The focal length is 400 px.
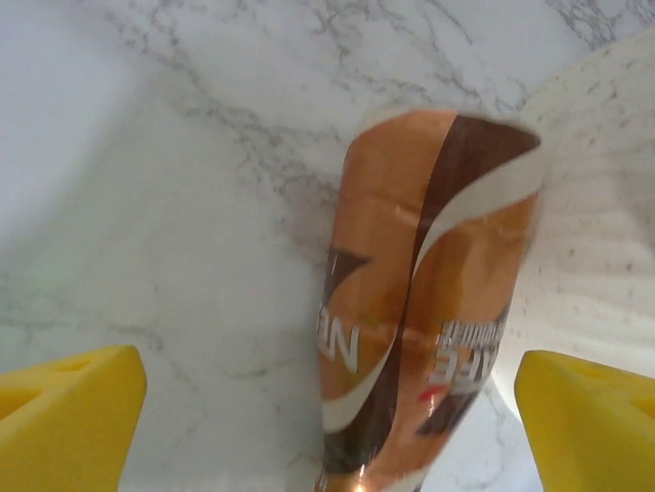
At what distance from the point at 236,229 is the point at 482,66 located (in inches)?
5.13

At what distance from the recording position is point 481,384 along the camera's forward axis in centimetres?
11.8

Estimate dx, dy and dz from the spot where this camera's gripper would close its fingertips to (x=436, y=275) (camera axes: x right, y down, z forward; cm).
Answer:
(2.8, -2.2, 1.0)

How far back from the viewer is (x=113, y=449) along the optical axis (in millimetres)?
84

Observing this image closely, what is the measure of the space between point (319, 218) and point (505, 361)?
0.334ft

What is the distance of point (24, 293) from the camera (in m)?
0.12

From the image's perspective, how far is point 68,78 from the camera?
0.391ft

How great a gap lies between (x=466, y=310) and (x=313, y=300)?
0.06 meters

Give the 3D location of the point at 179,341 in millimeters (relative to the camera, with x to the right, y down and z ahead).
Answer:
(-50, 33, 136)

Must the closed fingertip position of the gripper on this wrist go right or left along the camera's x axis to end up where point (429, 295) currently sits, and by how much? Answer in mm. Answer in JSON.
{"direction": "right", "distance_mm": 26}

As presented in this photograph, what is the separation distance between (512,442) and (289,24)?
21.4 cm

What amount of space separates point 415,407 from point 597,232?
79 millimetres

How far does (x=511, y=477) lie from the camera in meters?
0.20

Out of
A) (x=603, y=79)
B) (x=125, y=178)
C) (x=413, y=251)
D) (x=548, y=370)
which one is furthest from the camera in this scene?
(x=603, y=79)

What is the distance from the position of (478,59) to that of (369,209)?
0.354ft

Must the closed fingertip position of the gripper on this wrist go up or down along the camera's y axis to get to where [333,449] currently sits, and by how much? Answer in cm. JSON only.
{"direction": "down", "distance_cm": 3.5}

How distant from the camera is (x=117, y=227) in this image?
126 millimetres

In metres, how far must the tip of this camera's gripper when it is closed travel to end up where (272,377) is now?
0.06

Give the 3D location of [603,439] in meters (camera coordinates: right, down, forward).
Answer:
(0.046, 0.032, 0.066)

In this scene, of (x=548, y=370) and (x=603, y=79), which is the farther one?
(x=603, y=79)

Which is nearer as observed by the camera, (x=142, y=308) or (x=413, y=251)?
(x=413, y=251)

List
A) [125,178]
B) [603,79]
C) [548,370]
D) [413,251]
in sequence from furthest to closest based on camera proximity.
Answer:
[603,79]
[125,178]
[413,251]
[548,370]

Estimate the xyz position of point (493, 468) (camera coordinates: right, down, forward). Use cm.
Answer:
(8.2, 11.0, 19.4)

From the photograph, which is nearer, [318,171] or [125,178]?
[125,178]

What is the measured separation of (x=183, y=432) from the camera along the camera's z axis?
0.14 metres

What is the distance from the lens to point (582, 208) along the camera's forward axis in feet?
0.43

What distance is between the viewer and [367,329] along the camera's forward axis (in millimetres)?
112
